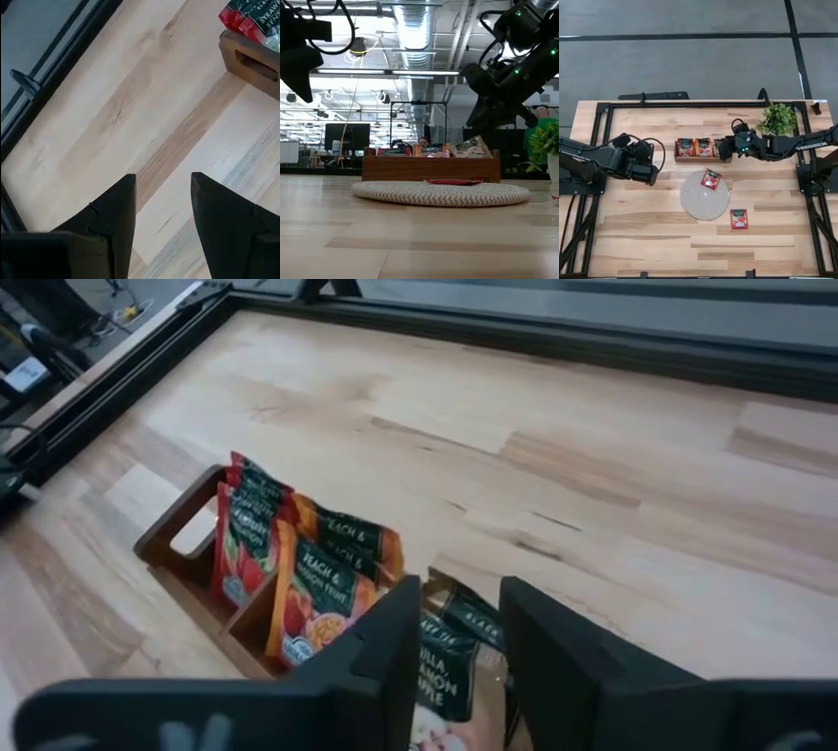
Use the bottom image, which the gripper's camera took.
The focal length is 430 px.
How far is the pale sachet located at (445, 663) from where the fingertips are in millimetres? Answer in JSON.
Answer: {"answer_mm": 48}
